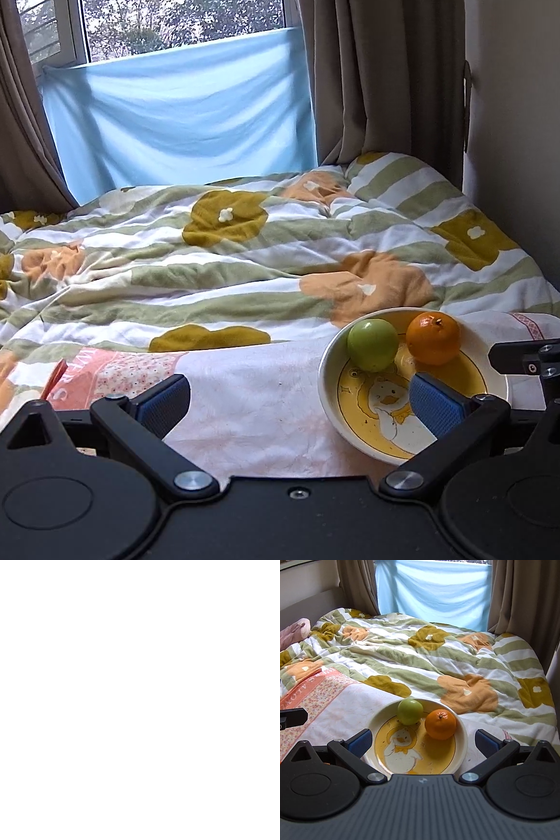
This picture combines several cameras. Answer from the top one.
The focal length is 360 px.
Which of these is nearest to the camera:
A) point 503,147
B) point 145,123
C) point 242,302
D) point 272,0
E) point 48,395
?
point 48,395

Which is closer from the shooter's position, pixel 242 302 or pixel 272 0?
pixel 242 302

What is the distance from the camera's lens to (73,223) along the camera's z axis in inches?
47.21

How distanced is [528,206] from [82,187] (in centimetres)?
181.5

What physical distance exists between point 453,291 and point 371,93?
746 millimetres

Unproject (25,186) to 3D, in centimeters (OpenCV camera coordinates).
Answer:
(-113.0, -42.6, 124.9)

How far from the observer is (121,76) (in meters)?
1.22

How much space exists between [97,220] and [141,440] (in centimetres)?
130.5

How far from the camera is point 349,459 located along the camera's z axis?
11.67 inches

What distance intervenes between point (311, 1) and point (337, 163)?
63.2cm

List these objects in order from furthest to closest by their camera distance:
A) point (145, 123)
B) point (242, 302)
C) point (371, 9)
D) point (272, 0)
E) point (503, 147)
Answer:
1. point (145, 123)
2. point (272, 0)
3. point (503, 147)
4. point (371, 9)
5. point (242, 302)

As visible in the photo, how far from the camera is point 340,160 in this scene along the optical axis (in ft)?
4.21

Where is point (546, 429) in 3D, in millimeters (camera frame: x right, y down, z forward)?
(66, 37, 66)

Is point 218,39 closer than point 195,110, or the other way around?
point 218,39

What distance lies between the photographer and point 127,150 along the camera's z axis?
1.41 m

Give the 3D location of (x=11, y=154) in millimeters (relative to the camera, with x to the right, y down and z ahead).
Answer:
(-1150, -544, 1143)

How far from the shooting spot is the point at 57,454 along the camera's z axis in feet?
0.20

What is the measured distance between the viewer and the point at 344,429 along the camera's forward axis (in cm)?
28.9

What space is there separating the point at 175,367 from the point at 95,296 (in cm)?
54.9

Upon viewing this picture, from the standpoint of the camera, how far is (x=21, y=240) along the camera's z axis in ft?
3.45

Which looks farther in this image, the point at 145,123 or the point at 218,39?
the point at 145,123

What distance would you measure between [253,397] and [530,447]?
331 millimetres

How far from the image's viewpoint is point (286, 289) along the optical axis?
76.1 cm
